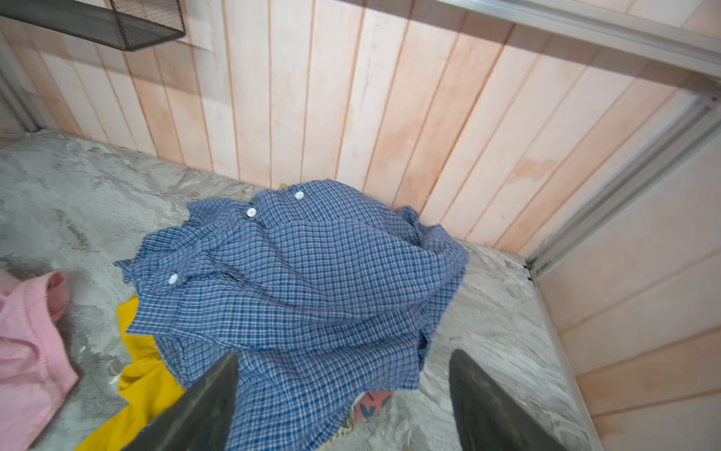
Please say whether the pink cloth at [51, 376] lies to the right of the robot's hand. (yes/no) No
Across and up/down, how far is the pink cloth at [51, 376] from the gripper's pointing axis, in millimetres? 337 millimetres left, 195 millimetres down.
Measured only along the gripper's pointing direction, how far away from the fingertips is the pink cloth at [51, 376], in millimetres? 125 millimetres forward.
